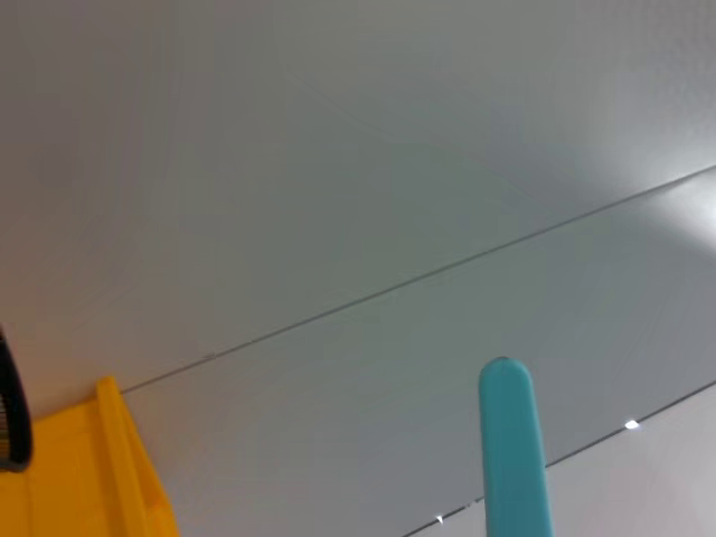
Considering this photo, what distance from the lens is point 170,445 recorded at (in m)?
0.52

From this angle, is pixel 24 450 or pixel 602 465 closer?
pixel 24 450

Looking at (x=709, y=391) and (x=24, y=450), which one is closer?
(x=24, y=450)

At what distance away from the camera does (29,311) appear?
39.7cm

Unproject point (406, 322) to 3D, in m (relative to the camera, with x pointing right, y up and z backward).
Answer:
(0.046, -0.042, -0.555)

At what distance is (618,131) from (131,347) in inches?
15.27

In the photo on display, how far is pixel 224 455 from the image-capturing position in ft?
1.82

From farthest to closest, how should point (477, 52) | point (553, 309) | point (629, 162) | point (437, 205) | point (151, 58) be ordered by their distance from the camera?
1. point (553, 309)
2. point (629, 162)
3. point (437, 205)
4. point (477, 52)
5. point (151, 58)

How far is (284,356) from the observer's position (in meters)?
0.51

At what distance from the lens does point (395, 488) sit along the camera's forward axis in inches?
28.23

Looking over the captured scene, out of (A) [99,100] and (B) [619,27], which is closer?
(A) [99,100]

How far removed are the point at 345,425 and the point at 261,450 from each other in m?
0.08

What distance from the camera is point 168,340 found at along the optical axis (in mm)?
455

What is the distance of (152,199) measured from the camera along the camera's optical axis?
388 millimetres

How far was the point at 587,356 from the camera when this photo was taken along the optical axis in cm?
72.1

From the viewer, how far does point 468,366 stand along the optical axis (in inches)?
25.01

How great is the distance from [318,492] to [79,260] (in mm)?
364

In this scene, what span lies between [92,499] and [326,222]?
216 millimetres

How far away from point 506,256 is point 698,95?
0.19m

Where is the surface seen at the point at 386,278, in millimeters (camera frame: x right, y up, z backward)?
(27, -5, -511)

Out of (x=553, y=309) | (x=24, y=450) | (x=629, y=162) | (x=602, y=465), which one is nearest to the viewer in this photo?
(x=24, y=450)

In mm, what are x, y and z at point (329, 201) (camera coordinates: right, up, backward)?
(-14, 46, -443)

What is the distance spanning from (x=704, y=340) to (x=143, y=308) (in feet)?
2.22
